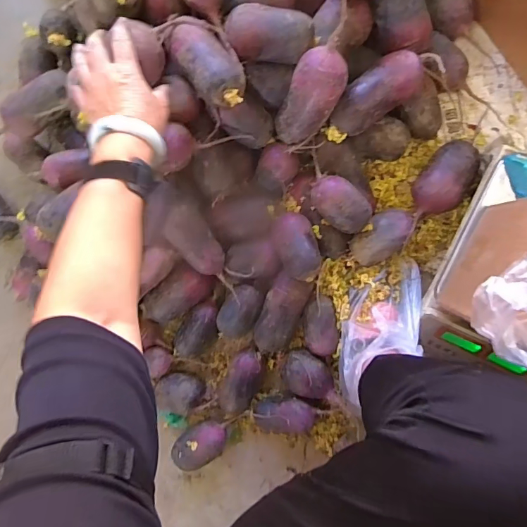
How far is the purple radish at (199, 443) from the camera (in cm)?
71.5
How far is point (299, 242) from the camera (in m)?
0.591
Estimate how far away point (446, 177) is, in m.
0.579
